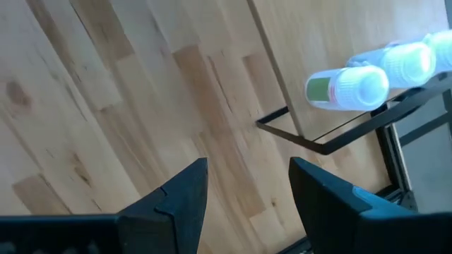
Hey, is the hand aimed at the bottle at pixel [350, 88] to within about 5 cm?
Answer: No.
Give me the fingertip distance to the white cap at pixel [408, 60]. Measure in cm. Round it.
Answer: The distance separating the white cap at pixel [408, 60] from the fingertips is 15 cm.
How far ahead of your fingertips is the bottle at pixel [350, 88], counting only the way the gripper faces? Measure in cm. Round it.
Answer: For the fingertips to be even with the bottle at pixel [350, 88], the arm must advance 6 cm.
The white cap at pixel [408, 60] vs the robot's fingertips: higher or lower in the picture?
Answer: In the picture, the white cap at pixel [408, 60] appears higher than the robot's fingertips.
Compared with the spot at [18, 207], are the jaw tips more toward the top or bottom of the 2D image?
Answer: The jaw tips are closer to the top edge than the spot at [18, 207].
